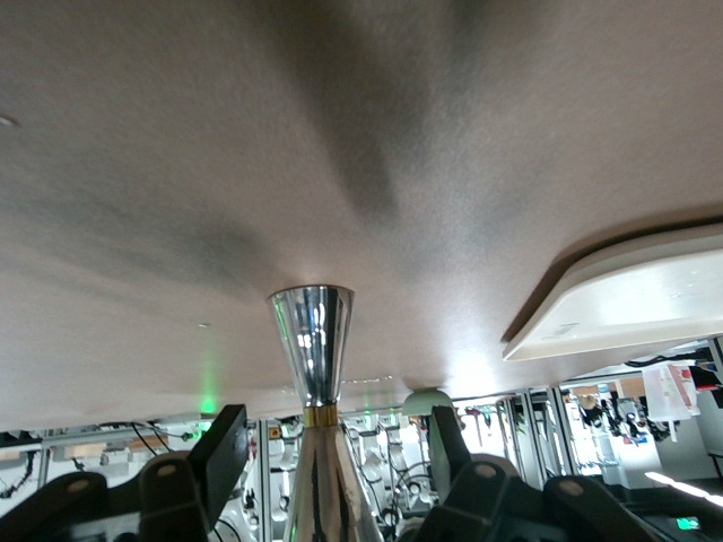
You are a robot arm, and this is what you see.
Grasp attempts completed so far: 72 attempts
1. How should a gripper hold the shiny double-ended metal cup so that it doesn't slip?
Firmly around its narrow middle
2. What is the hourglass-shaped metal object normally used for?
Measuring drinks for cocktails
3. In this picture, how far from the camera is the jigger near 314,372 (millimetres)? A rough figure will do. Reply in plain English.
Roughly 191 millimeters from the viewpoint.
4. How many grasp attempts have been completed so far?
72 attempts have been completed so far.
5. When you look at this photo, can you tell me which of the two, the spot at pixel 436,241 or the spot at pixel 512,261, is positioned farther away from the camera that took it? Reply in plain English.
The spot at pixel 512,261.
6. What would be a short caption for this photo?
Upside-down view of a jigger between gripper fingers
